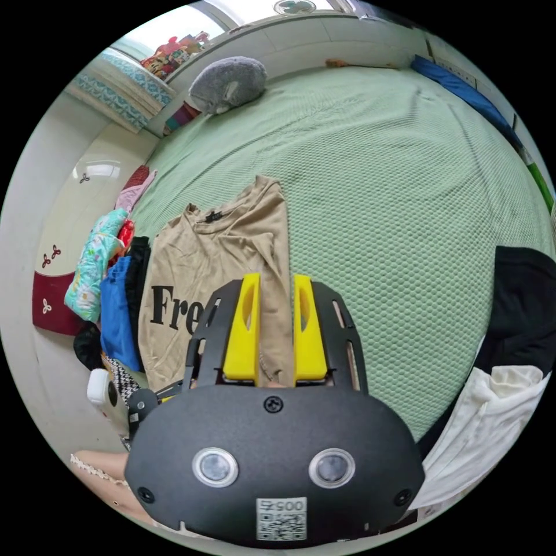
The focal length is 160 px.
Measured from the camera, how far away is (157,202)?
448 mm

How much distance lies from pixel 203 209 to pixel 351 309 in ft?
1.06

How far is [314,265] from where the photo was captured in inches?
7.05

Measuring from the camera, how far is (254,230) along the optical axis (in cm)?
22.7

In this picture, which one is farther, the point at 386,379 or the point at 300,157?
the point at 300,157

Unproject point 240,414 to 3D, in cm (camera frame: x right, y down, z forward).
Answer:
(-1.2, 4.4, 4.1)

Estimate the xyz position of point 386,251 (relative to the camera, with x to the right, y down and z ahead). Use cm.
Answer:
(11.4, -3.0, 14.6)

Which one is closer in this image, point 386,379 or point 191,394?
point 191,394

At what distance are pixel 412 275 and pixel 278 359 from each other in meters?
0.17

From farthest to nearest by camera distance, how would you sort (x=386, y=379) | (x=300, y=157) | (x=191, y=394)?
(x=300, y=157) > (x=386, y=379) > (x=191, y=394)

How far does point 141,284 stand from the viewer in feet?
1.11

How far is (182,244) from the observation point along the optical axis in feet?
0.98

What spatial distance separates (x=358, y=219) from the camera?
16.6cm

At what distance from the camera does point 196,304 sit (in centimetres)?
25.3

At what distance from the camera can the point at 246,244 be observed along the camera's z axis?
0.740ft

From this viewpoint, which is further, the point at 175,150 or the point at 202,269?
the point at 175,150

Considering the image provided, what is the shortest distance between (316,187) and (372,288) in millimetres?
152

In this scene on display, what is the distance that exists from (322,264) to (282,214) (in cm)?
9.2

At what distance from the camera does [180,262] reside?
0.29 metres

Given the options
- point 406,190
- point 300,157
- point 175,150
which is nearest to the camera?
point 406,190

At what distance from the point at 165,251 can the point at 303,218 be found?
30.7 cm

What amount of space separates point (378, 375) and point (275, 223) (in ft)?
0.72

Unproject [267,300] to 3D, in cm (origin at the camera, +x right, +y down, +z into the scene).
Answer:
(-1.3, 2.5, 19.3)
